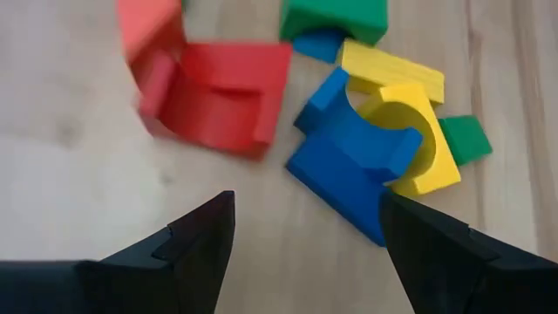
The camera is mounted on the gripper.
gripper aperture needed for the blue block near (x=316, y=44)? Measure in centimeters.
Approximately 1.6 cm.
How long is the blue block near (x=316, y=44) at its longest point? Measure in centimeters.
Approximately 2.5 cm.
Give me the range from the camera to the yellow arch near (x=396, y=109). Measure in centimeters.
Approximately 15.4 cm.
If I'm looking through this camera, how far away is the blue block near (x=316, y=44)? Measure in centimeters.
Approximately 17.3 cm.
